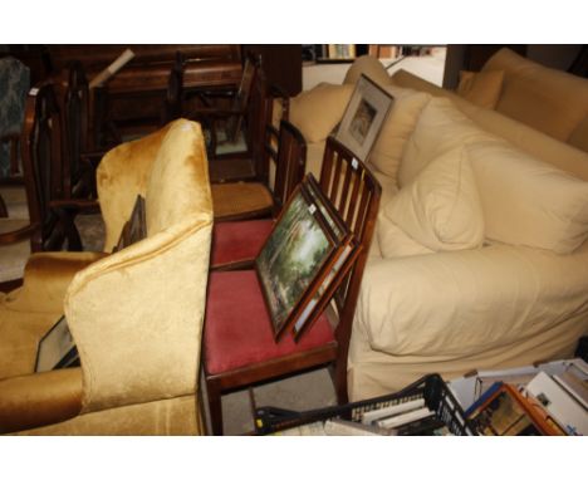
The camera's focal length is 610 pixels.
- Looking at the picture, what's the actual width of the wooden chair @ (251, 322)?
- 0.43 m.
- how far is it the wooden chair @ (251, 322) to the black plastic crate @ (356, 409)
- 0.40 m.
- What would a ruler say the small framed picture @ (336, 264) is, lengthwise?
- 0.44 m.
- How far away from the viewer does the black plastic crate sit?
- 1.78 m.
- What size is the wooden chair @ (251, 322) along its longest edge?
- 0.85 m.
